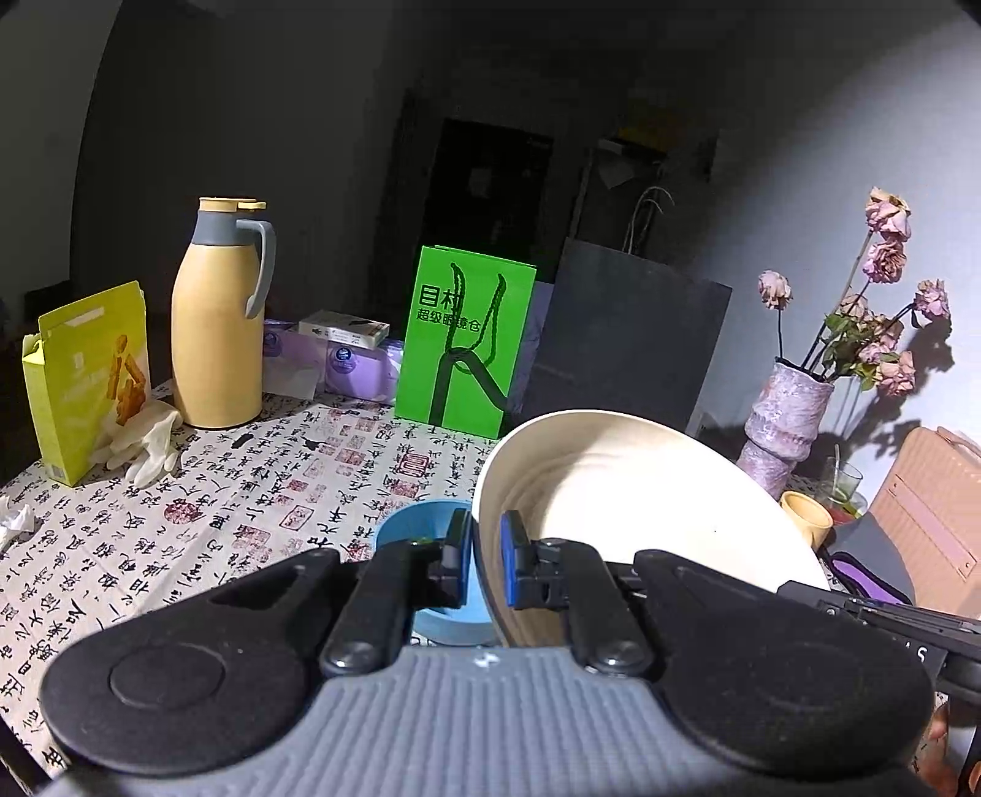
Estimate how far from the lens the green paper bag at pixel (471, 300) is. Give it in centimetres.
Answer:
66.5 cm.
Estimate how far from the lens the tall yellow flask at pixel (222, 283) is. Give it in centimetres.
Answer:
50.2 cm.
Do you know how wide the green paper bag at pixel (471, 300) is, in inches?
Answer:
6.7 in.
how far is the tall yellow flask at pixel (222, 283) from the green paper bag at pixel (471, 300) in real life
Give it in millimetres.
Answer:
355 mm.
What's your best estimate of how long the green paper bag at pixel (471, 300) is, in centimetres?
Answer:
27.5 cm.
